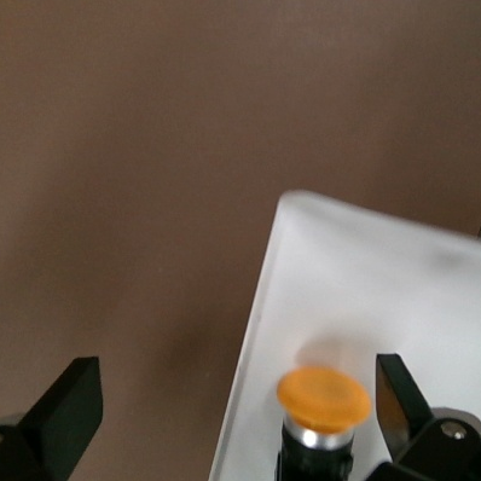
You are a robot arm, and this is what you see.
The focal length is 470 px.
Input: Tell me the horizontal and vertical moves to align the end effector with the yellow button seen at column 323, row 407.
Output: Right by 3.3 cm / down by 3.1 cm
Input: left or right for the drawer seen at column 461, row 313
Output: Right
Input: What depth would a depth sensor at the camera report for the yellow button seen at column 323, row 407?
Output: 19.0 cm
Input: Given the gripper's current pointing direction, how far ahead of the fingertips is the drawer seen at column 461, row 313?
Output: 3.0 cm
